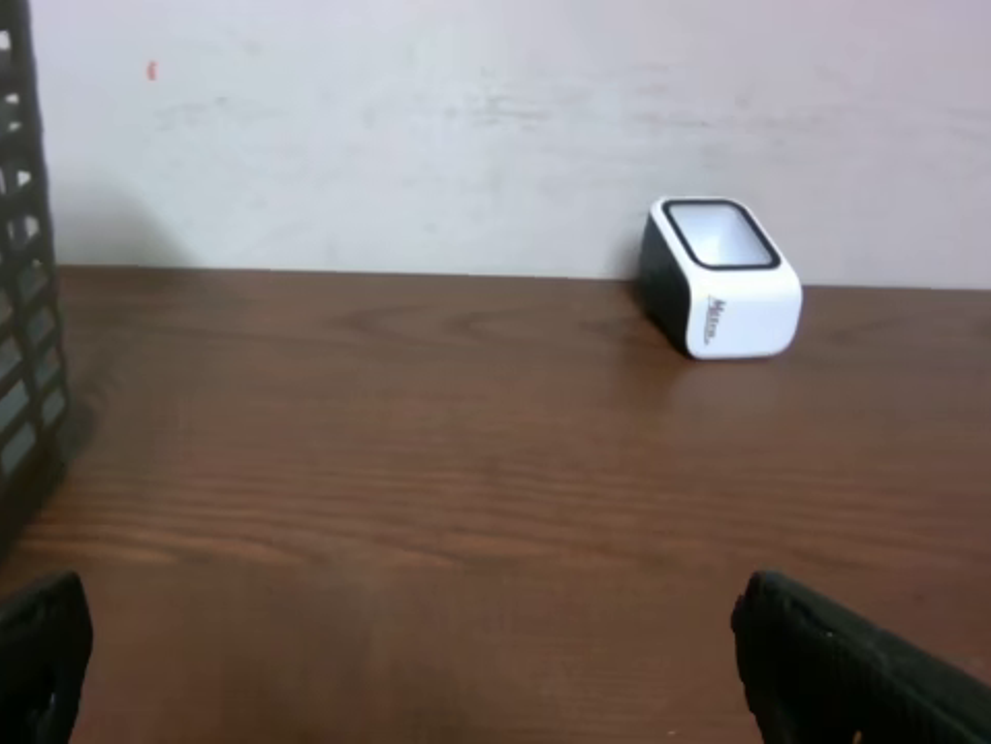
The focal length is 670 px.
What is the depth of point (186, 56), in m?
0.511
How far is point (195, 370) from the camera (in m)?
0.465
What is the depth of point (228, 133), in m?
0.544
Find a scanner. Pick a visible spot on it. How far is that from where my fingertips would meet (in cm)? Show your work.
Where the fingertips would meet: pixel (401, 611), depth ≈ 9.5 cm
Scanner: pixel (719, 277), depth ≈ 46.6 cm
Ahead = object depth - fingertip depth = 46.6 - 9.5 = 37.1 cm
Right of the fingertips ≈ 21.8 cm
Down from the fingertips ≈ -10.0 cm
Straight-line distance = √(ahead² + right² + down²) = √(37.1² + 21.8² + (-10.0)²) = 44.2 cm
